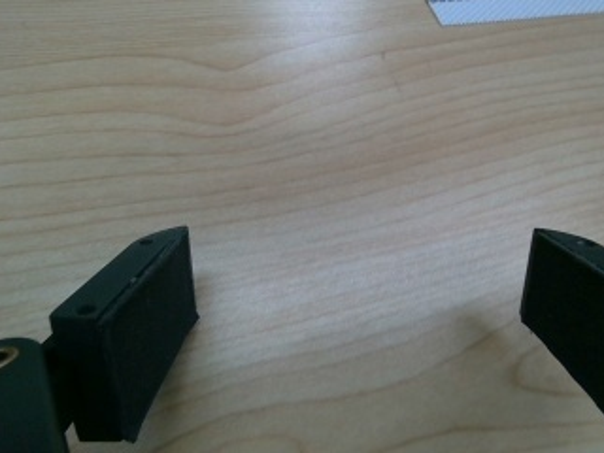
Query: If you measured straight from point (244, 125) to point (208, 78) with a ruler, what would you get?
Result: About 2.4 cm.
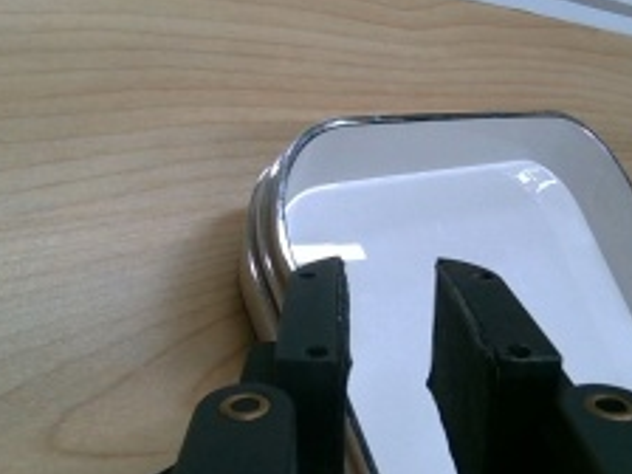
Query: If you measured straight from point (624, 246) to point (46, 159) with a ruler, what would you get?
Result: About 18.4 cm.
